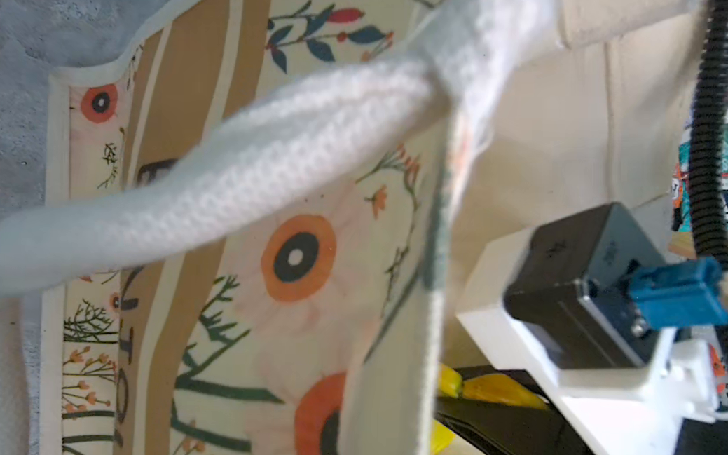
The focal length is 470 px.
> What's the range from the camera to pixel (x=574, y=331)? Roughly is fine.
Pixel (x=574, y=331) sits about 5 inches away.
> 12 inches — is pixel (x=619, y=90) closer than that to the camera?
yes
> At what distance from the camera does pixel (x=592, y=242) appear? Roughly is fine.
5 inches.
> Estimate the camera's range to pixel (x=502, y=258). Roughly is fine.
About 5 inches from the camera.
> Quick sanity check: pixel (x=488, y=289) more than 2.8 inches out from the camera?
yes
